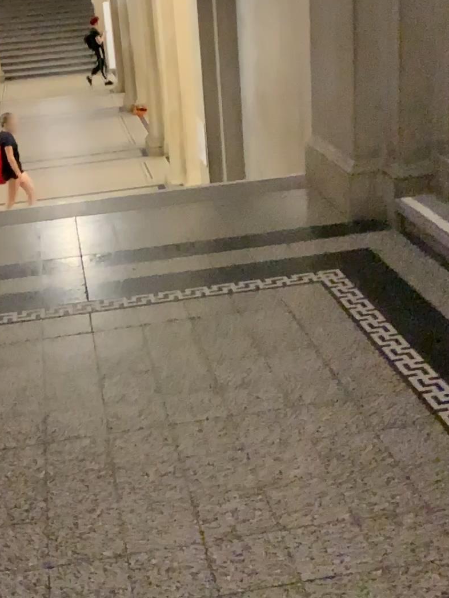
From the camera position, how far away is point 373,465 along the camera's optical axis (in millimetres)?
2665

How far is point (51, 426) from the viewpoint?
2.97 m

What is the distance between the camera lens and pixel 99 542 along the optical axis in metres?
2.41

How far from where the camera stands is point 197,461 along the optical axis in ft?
8.99

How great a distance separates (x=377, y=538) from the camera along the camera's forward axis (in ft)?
7.75

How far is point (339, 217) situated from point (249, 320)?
1.19 m

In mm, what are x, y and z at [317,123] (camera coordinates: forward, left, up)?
(4798, -489, 926)

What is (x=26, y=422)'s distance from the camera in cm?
301

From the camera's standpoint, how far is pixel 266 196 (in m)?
4.77

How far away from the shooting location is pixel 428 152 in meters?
4.51

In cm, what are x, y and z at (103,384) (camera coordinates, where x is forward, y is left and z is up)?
(323, 43, -30)

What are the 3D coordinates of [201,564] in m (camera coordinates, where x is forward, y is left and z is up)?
(2.31, 0.06, -0.66)

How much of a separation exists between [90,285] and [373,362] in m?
1.45

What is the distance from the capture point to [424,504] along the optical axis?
8.15 feet
